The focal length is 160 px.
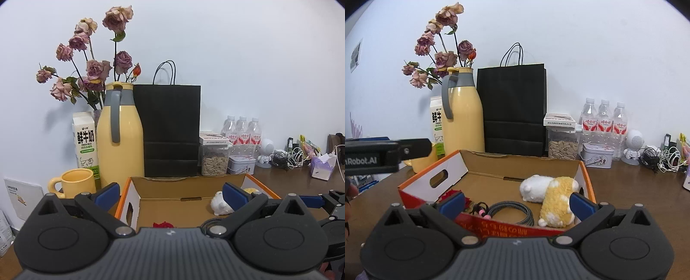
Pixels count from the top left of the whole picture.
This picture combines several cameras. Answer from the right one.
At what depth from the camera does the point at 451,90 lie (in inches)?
16.04

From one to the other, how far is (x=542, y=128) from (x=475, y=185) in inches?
10.84

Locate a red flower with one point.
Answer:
[449, 194]

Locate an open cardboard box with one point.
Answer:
(493, 172)

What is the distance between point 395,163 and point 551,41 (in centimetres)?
64.1

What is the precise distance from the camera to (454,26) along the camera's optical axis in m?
0.33

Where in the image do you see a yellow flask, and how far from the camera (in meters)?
[462,112], 0.422 meters

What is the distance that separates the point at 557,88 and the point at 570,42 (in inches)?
8.07

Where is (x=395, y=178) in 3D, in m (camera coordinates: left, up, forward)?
(0.383, -0.072, 0.393)

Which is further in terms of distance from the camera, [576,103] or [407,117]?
[407,117]

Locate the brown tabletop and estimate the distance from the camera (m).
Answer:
(635,193), 0.327 m

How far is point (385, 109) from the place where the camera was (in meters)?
0.84

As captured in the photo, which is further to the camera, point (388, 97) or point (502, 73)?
point (388, 97)

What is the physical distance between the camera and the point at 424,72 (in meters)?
0.47

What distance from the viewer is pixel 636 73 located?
1.448 ft

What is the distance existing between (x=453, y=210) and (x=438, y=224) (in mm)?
45

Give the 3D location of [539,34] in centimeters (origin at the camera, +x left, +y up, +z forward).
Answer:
(-8.4, 47.9, 49.4)

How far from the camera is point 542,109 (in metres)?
0.49

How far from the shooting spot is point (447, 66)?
439 millimetres

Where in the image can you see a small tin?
[596,157]

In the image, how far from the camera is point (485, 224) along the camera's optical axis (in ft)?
0.61

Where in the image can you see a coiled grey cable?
[511, 210]

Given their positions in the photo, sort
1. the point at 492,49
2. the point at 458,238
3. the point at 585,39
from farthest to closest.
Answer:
the point at 492,49 → the point at 585,39 → the point at 458,238
